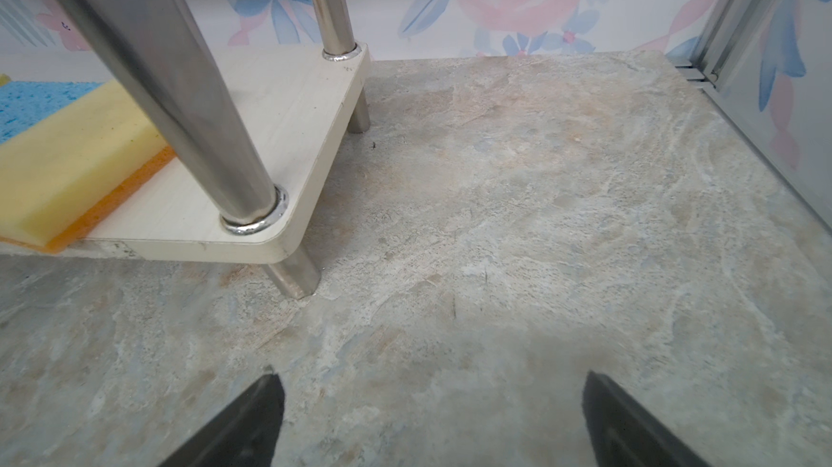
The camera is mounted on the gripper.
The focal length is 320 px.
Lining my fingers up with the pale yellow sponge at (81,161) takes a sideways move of 16.2 cm to the left.
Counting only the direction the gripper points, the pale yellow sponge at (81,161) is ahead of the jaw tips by 8.3 cm.
